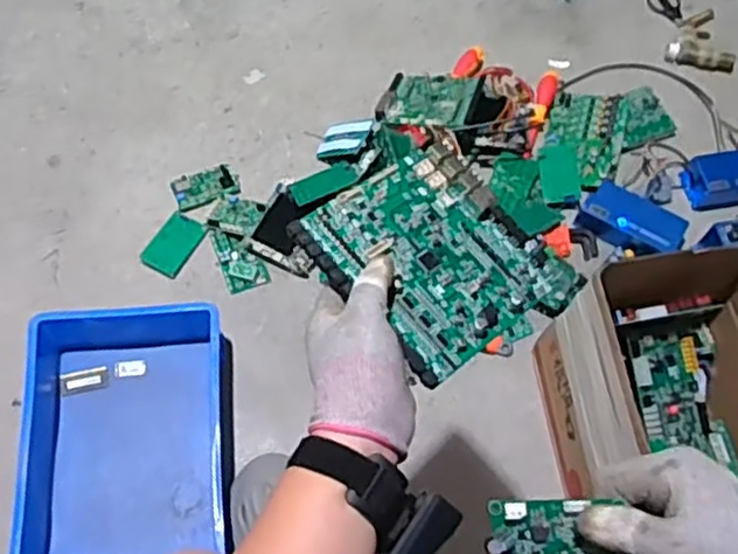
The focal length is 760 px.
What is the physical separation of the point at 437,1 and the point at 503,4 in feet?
0.408

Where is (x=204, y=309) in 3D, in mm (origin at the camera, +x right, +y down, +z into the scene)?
(-222, 44, 1027)

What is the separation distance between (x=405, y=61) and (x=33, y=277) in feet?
2.411

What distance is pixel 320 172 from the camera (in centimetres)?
125.0

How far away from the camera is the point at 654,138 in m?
1.297

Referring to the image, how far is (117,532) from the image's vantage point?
95.3cm

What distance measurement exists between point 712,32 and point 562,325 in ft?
2.391

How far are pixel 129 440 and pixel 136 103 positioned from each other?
590 mm

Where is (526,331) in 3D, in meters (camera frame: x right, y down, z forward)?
(0.232, 0.082, 1.133)

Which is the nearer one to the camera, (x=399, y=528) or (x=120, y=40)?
(x=399, y=528)

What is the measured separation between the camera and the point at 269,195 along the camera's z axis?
122.3cm

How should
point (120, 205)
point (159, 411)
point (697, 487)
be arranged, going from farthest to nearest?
point (120, 205), point (159, 411), point (697, 487)

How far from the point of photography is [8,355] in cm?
108.9

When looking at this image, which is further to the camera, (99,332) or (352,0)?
(352,0)

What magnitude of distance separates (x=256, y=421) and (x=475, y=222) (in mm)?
574

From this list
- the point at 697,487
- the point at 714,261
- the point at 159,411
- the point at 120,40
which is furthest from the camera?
the point at 120,40

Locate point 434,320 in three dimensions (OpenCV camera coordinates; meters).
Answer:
(0.046, 0.032, 0.541)

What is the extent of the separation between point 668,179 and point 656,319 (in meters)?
0.356

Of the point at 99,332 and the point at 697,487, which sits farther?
the point at 99,332

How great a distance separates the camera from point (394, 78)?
131.7 centimetres

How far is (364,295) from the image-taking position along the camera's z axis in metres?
0.498

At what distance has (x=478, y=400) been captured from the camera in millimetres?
1069

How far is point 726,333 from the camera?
1.014 m
